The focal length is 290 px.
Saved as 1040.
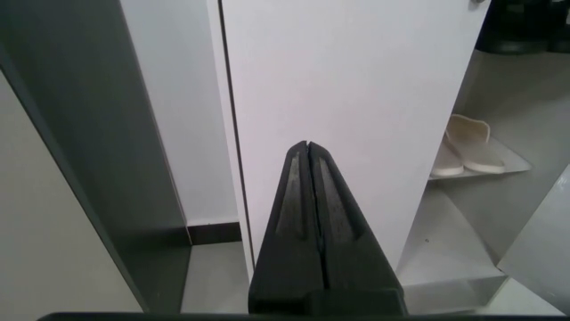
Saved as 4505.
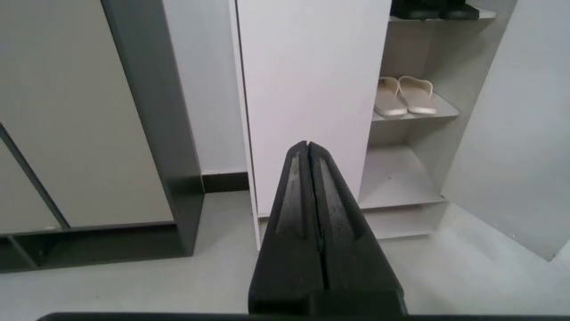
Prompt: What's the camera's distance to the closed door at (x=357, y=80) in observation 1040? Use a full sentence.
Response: In camera coordinates, the closed door at (x=357, y=80) in observation 1040 has a depth of 0.282 metres.

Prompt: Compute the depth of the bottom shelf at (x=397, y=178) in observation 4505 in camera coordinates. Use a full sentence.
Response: The range from the camera to the bottom shelf at (x=397, y=178) in observation 4505 is 0.760 metres.

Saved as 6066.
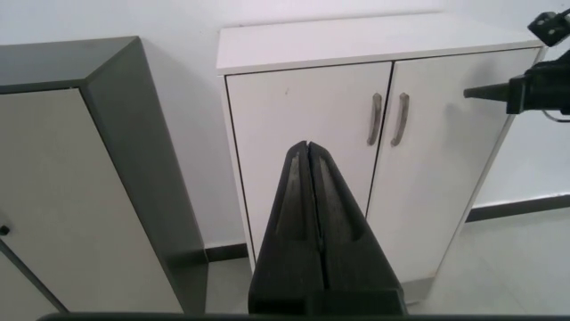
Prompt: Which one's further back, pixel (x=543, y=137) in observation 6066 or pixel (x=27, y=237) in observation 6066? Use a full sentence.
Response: In terms of distance to the camera, between pixel (x=543, y=137) in observation 6066 and pixel (x=27, y=237) in observation 6066 the larger belongs to pixel (x=543, y=137) in observation 6066.

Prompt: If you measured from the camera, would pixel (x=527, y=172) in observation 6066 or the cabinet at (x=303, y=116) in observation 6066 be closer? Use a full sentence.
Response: Comparing how far pixel (x=527, y=172) in observation 6066 and the cabinet at (x=303, y=116) in observation 6066 are from the camera, the nearer is the cabinet at (x=303, y=116) in observation 6066.

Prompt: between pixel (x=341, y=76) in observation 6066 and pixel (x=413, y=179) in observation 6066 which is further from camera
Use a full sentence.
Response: Between pixel (x=413, y=179) in observation 6066 and pixel (x=341, y=76) in observation 6066, the one that lies farther from the camera is pixel (x=413, y=179) in observation 6066.

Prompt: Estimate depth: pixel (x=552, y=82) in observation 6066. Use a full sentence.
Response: In camera coordinates, pixel (x=552, y=82) in observation 6066 has a depth of 0.339 metres.

